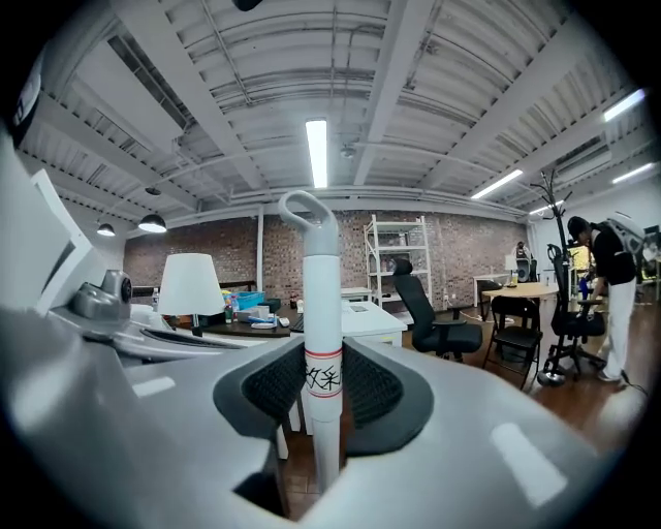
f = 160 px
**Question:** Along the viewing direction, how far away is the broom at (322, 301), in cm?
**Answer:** 8.2 centimeters

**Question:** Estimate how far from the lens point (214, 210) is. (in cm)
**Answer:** 294.2 centimeters

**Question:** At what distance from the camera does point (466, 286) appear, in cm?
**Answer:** 302.8 centimeters

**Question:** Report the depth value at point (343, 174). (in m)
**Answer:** 2.823 meters

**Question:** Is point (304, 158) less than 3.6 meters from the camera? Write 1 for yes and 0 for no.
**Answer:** 1

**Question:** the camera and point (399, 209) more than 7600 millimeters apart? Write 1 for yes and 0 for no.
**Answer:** 0

